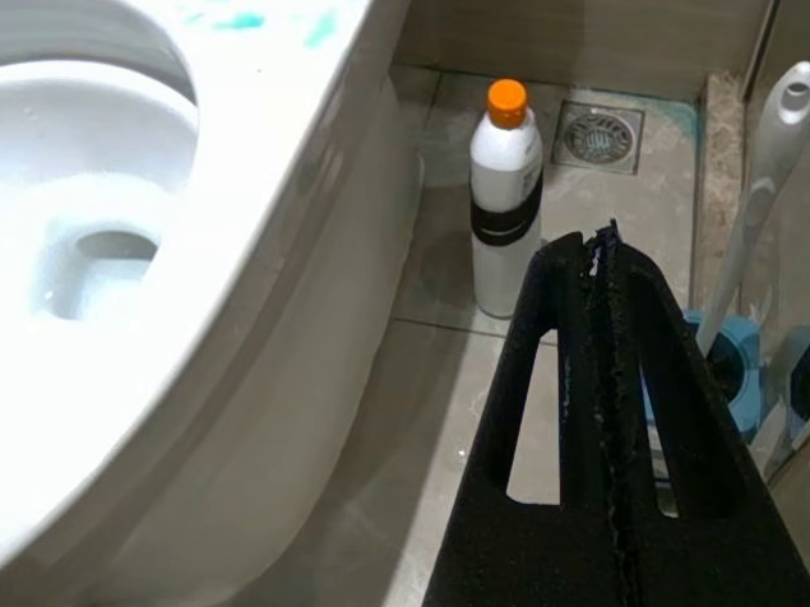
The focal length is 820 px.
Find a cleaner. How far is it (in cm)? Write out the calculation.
Position in the image: (503, 200)
Endpoints: (471, 198), (541, 198)
Span in the image = 541 − 471 = 70 px
Real span ≈ 6.1 cm
Distance from the camera = focal length × real span / span in the image = 820 × 6.1 / 70 = 71.5 cm
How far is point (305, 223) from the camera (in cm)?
45.1
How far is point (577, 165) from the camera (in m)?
0.937
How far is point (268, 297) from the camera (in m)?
0.424
